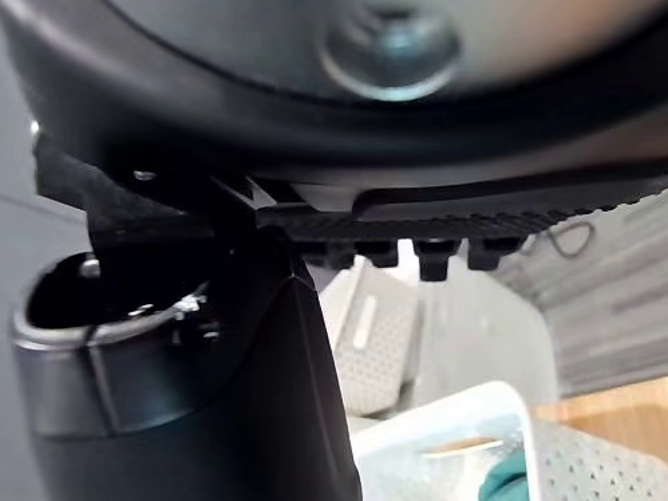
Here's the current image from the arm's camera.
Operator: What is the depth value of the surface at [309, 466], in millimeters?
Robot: Approximately 66 mm
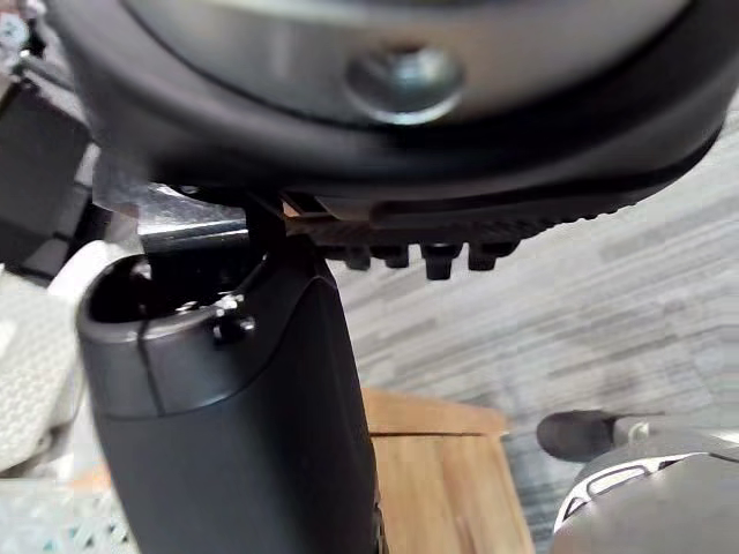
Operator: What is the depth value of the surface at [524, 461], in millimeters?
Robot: Approximately 564 mm
